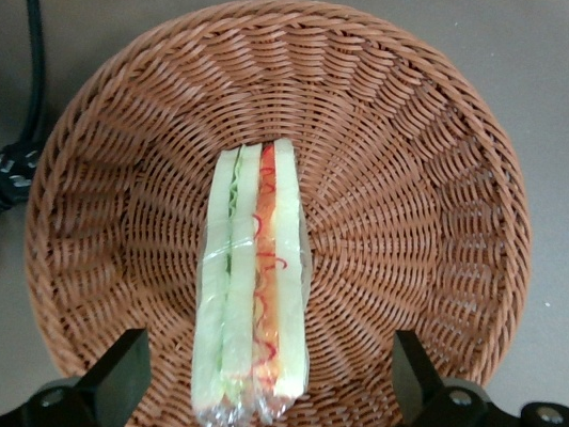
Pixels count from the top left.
The scene depth at the sandwich located at <251, 283> is 7.7 inches.
The direct distance between the basket located at <430, 155> and the sandwich located at <251, 283> works out to 5.8 inches.
The distance of the spot at <303, 231> from the spot at <500, 279> is about 4.9 inches.
Relative to the camera, the basket located at <430, 155> sits at a depth of 10.4 inches.
From where the picture was taken, the spot at <547, 171> is about 11.2 inches away.
The camera's distance to the spot at <9, 294> is greater than its distance to the spot at <303, 231> by 3.0 inches.
